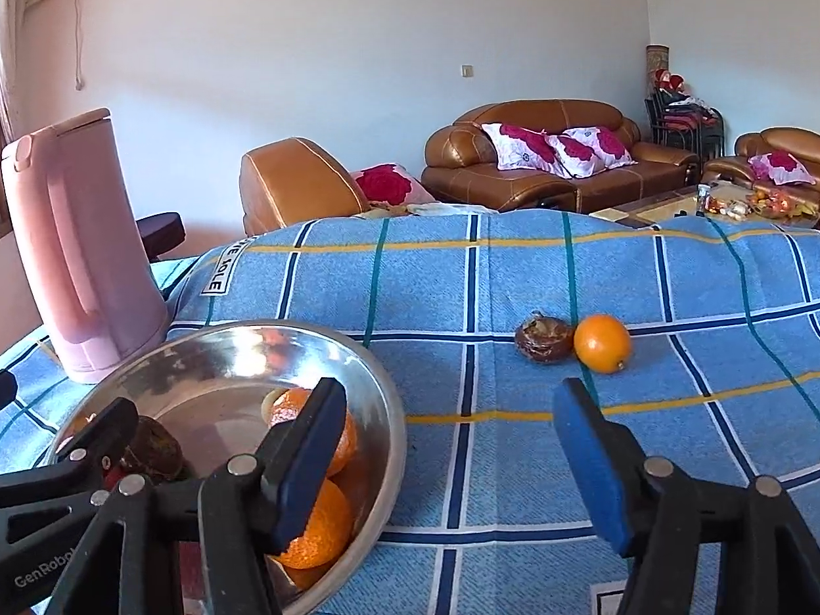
Input: Is the shrivelled fruit at (543,339) narrow enough for gripper fingers that max out at 2.8 centimeters? Write 1 for yes and 0 for no.
Output: 0
Input: The blue checked cloth at (755,368) stays put; if you carried the bowl at (204,384) there, would you move it right or left across the image?
Output: right
Input: To bring the small orange at (601,339) to the blue checked cloth at (755,368), is the motion to the right or to the left in the image?
Output: right
Input: Reply with right or left: which side of the blue checked cloth at (755,368) is the shrivelled fruit at (543,339) on in the image?
Output: left
